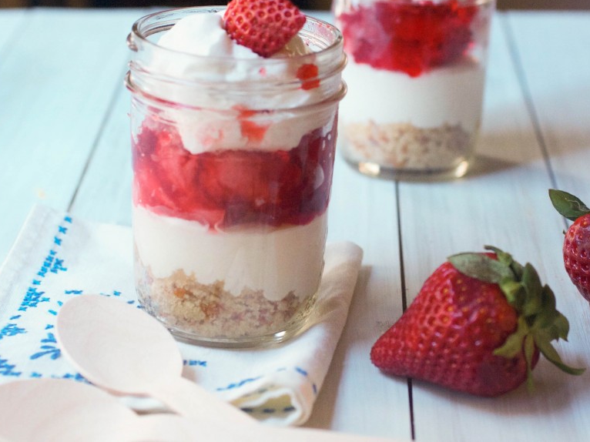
Now find how far the spot at pixel (90, 329) is from the red strawberry sauce seen at (232, 179).
It's about 7.0cm.
How far are the wooden spoon seen at (158, 373) and the whipped cream layer seen at (231, 88) from each other?
9.5cm
At what distance from the camera does the spot at pixel (90, 329) appear?
46.5cm or so.
